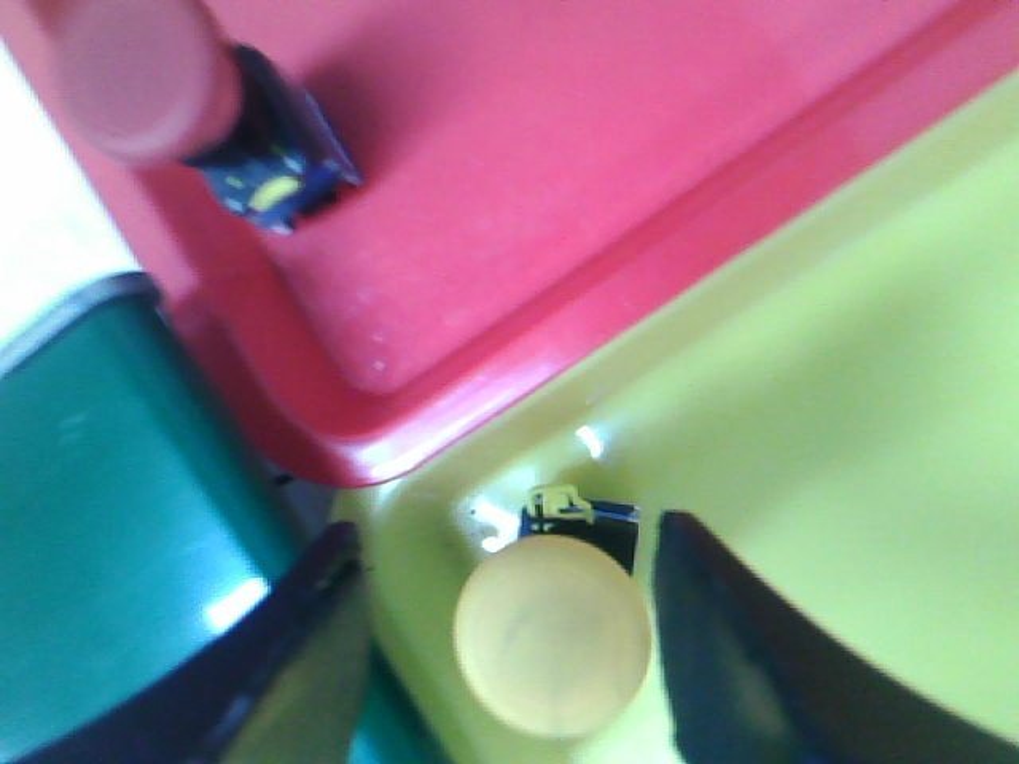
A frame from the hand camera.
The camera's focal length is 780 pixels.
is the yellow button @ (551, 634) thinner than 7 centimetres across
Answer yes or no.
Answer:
Yes.
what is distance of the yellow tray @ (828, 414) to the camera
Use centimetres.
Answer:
Roughly 21.0 centimetres.
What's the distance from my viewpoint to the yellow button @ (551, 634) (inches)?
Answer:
Roughly 5.9 inches.
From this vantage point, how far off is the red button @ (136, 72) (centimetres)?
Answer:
Roughly 16.0 centimetres.
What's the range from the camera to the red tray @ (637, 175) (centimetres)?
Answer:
Roughly 21.8 centimetres.
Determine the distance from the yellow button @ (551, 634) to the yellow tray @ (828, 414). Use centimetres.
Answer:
Roughly 10.5 centimetres.
